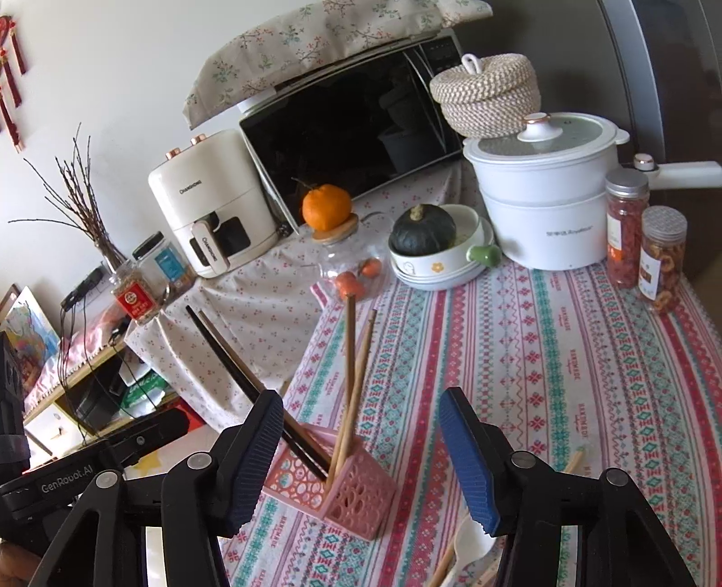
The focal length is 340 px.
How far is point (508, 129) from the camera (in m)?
0.406
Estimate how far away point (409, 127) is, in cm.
59.0
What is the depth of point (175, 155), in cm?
61.4
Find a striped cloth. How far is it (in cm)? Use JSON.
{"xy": [560, 359], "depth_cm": 32.8}
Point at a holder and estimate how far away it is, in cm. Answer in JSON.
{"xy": [357, 502], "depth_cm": 24.7}
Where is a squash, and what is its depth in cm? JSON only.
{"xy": [424, 229], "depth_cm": 47.5}
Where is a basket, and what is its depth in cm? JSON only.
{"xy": [485, 96], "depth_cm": 36.6}
